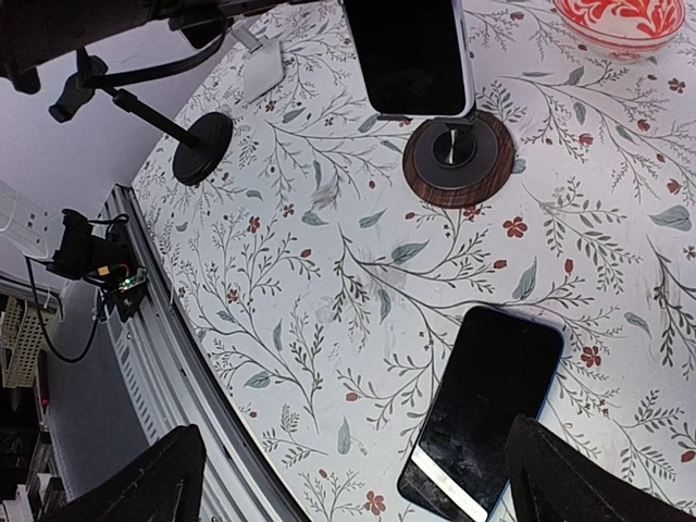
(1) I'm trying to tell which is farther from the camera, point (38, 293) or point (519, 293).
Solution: point (38, 293)
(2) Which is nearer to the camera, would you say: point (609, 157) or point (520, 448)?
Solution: point (520, 448)
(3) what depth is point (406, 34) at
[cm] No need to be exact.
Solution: about 19 centimeters
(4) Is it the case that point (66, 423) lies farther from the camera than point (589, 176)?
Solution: yep
